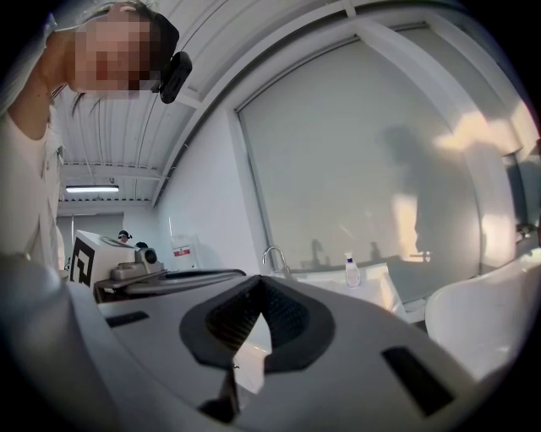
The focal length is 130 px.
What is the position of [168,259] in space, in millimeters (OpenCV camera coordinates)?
(-2298, 1025, 2481)

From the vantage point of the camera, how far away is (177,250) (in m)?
1.303

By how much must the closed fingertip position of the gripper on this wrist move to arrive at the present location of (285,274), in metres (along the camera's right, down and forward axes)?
(0.106, 0.263, 0.539)

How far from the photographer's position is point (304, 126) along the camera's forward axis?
77.9cm

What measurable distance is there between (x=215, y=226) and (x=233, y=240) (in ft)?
0.957

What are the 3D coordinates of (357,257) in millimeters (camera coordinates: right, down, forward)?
(524, 242, 625)

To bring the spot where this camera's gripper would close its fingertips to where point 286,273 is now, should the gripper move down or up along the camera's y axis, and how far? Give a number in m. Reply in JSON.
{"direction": "down", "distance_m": 0.258}

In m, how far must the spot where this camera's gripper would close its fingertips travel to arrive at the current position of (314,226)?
0.740

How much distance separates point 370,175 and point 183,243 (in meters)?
1.861

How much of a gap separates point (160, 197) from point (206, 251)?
2648 millimetres

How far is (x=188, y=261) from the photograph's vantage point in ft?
4.432

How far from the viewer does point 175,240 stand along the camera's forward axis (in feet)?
4.363

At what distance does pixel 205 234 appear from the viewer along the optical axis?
129.9 centimetres

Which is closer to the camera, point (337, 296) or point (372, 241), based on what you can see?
point (337, 296)

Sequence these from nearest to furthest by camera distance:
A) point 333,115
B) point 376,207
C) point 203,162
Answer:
point 376,207 < point 333,115 < point 203,162

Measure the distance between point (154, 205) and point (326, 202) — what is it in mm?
4154

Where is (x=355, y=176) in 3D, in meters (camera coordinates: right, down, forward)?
(0.505, -0.223, 0.627)

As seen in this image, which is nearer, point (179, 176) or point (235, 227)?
point (235, 227)

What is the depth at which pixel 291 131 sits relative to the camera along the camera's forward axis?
0.842 metres

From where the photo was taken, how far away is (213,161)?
3.862ft

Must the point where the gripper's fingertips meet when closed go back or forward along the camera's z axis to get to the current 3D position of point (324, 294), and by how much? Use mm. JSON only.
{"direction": "back", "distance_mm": 37}

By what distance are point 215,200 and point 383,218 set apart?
1289mm

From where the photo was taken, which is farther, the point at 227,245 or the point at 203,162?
the point at 203,162

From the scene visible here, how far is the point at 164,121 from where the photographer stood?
45.98 inches

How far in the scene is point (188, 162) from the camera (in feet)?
5.142

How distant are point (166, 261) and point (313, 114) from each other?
390.1 cm

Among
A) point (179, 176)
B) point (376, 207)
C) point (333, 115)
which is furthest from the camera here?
point (179, 176)
